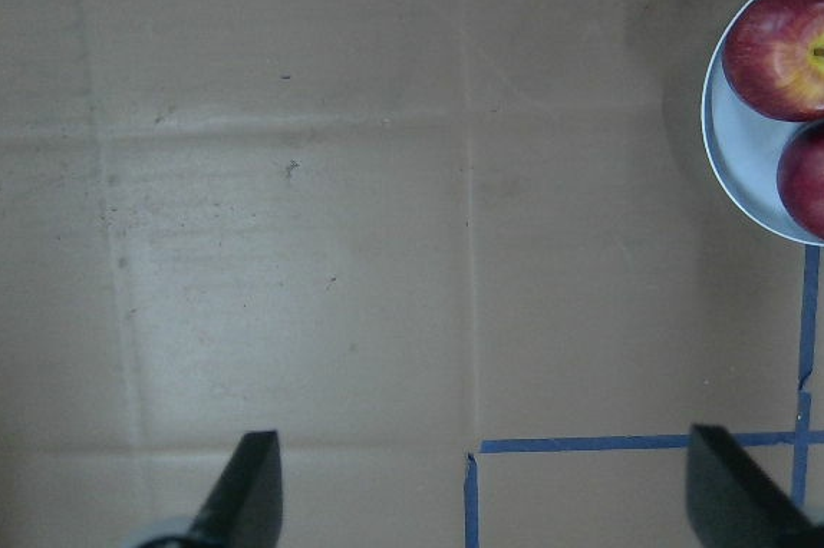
Question: In a horizontally flipped print of this photo, which half, left or right, should you tell a friend to check for the darker apple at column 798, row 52?
A: right
B: left
Answer: B

Question: Would the test x < width / 2 evaluate to true for the darker apple?
A: yes
B: no
Answer: B

